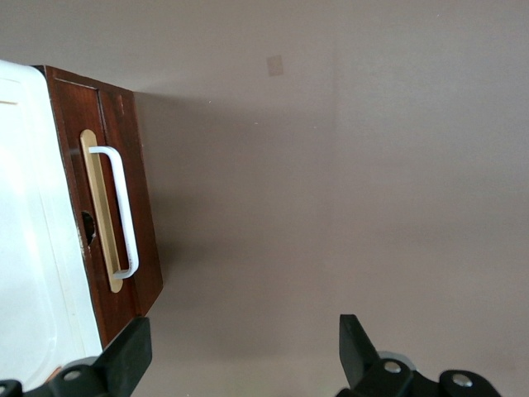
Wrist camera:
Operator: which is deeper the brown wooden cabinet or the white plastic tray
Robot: the brown wooden cabinet
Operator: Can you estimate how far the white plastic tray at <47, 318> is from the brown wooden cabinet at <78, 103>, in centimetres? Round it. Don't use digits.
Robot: twenty-three centimetres
